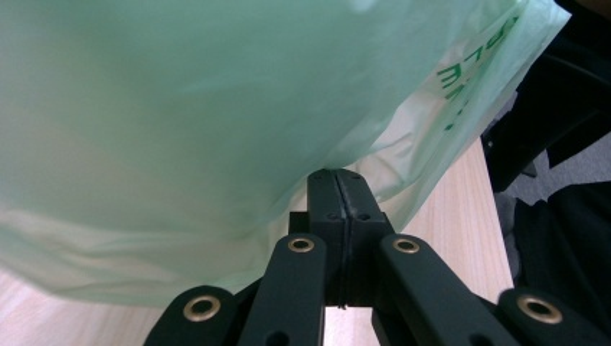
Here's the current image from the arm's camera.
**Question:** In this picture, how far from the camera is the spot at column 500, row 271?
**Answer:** 20.7 centimetres

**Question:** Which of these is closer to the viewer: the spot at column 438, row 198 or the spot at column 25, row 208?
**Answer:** the spot at column 25, row 208

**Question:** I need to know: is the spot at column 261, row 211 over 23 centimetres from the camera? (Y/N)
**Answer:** N

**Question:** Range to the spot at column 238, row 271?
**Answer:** 17.6 centimetres

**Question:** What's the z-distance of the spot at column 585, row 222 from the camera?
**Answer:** 31.6 centimetres

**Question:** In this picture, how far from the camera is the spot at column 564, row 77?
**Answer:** 36.8 centimetres

